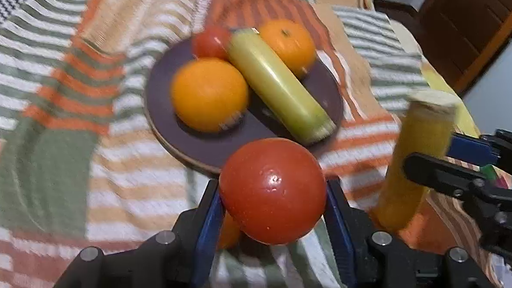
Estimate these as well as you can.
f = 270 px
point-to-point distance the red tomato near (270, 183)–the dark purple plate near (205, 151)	5in
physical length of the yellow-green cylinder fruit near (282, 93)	4in
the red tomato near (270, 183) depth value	4in
